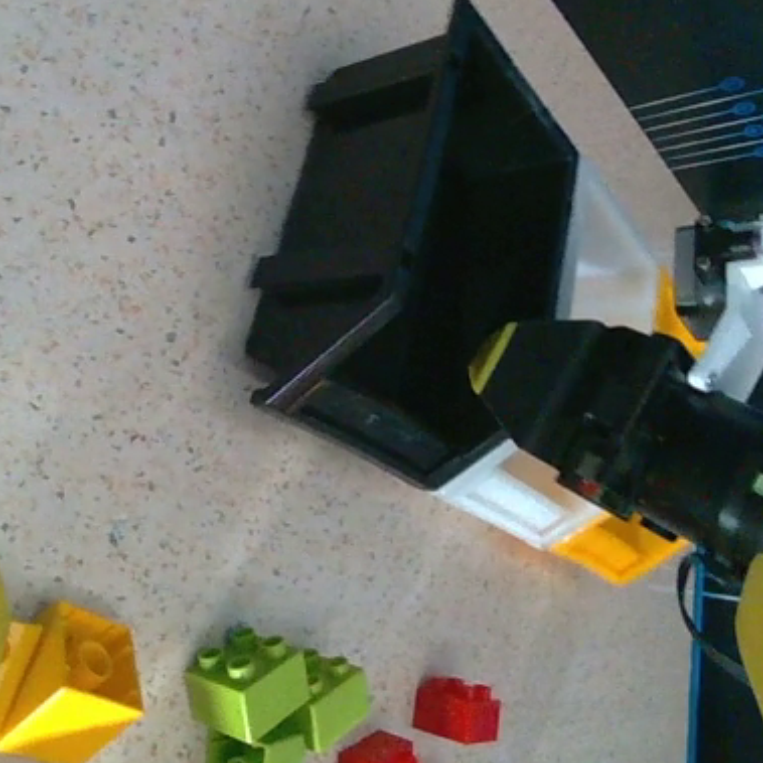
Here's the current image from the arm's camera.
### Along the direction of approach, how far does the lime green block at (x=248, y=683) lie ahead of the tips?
11.3 cm.

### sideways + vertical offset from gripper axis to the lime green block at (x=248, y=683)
Left 4.1 cm; down 16.9 cm.

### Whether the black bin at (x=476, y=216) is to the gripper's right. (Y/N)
Y.

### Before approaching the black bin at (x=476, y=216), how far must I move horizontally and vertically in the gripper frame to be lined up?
Right 5.3 cm; down 7.0 cm.

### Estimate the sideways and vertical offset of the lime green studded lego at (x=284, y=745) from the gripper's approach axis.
Left 3.0 cm; down 19.7 cm.

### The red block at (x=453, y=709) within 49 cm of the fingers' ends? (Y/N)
Y.

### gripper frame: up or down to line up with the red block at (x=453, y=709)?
Down.

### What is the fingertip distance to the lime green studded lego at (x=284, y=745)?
22.7 cm.

